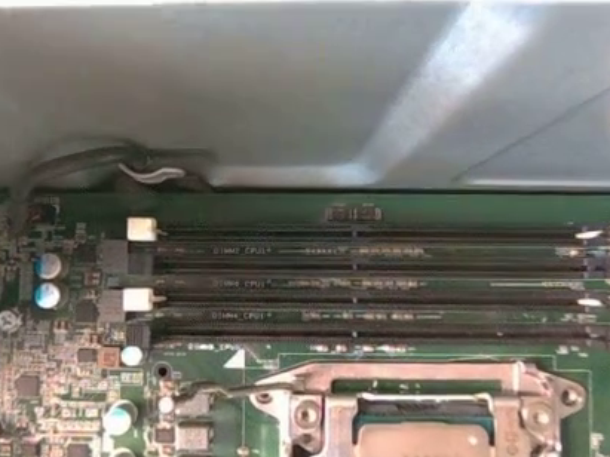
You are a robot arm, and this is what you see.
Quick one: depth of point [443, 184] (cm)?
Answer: 18.3 cm
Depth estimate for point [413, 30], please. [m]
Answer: 0.084 m
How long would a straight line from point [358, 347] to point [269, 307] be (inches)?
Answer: 1.2 in
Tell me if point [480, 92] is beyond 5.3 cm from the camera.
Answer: yes
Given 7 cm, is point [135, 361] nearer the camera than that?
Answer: no
